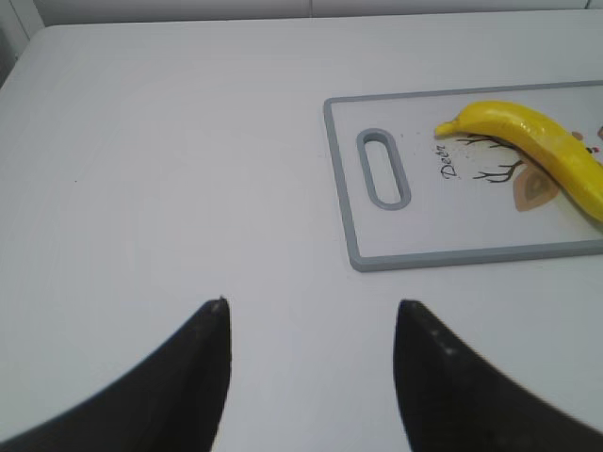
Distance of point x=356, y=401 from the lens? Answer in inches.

12.8in

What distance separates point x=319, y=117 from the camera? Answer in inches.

20.2in

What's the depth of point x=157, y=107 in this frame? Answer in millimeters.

527mm

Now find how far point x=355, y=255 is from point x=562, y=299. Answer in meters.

0.167m

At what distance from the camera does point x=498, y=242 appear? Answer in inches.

15.8in

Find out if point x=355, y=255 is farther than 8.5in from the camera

yep

